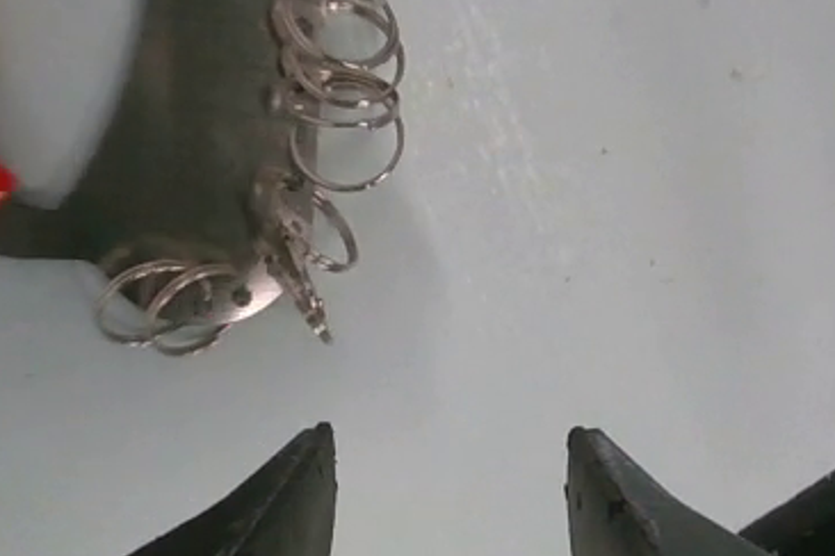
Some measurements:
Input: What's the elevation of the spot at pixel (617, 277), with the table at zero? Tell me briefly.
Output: It's 0.0 in up.
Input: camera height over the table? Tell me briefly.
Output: The camera is at 6.9 in.
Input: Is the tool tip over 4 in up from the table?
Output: No.
